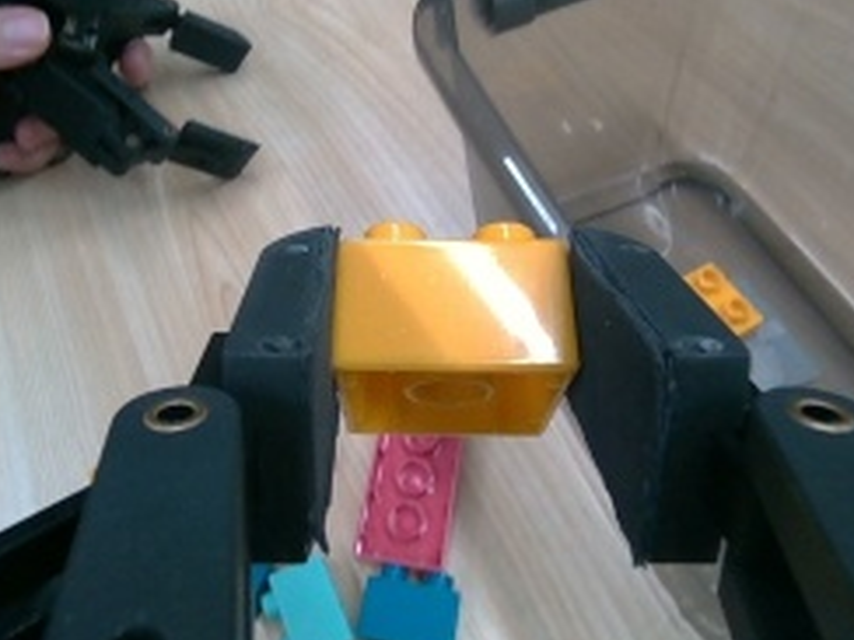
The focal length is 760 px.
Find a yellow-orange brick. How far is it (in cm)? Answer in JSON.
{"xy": [456, 326], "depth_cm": 9.4}
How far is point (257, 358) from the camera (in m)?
0.07
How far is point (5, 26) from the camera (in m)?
0.30
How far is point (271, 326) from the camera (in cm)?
7.6
